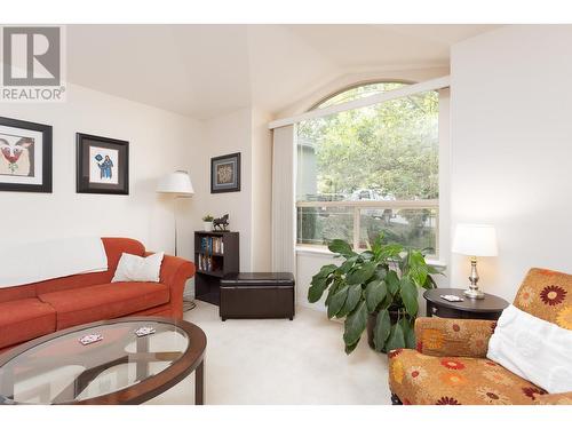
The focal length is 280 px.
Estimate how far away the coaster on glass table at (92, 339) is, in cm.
161.5
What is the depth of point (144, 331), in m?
1.73
